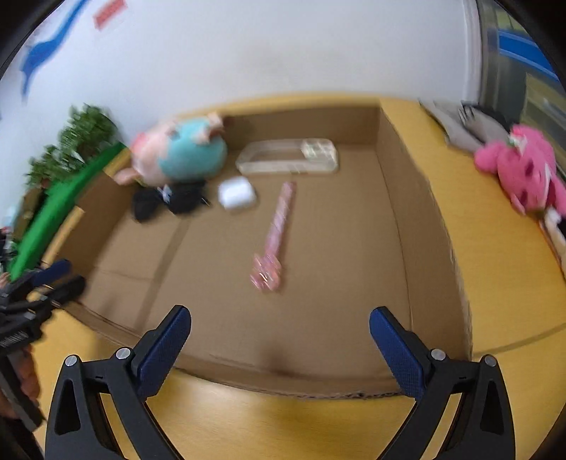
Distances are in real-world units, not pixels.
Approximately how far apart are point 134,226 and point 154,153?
11.5cm

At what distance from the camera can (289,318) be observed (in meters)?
0.17

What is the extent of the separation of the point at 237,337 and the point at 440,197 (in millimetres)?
292

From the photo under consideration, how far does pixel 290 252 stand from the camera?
0.21 meters

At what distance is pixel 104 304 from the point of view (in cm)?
20.1

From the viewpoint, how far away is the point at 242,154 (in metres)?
0.34

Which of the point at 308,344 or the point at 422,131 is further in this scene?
the point at 422,131

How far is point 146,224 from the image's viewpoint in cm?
27.6

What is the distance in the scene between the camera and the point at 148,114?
2.415 feet

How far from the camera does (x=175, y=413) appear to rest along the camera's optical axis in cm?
12.7

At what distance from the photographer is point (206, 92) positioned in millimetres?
655

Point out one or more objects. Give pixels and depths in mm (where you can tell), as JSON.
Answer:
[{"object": "shallow cardboard box", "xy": [421, 226], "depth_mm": 143}, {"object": "white earbud case", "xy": [236, 193], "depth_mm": 251}, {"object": "clear phone case", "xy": [288, 157]}, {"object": "teal shirt", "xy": [180, 152], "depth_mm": 259}, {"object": "hot-pink plush", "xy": [524, 166]}, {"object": "pink pen", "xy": [273, 237], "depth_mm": 218}]

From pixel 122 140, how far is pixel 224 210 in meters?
1.13

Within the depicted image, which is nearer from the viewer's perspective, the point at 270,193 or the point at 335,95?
the point at 270,193

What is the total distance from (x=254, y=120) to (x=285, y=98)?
414mm

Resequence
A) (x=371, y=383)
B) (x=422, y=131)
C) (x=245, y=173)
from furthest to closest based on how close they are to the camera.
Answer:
(x=422, y=131) > (x=245, y=173) > (x=371, y=383)

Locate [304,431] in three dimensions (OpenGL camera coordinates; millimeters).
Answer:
(17, -133, -112)

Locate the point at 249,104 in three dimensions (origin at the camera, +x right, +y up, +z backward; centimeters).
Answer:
(-10.5, 47.5, -62.1)
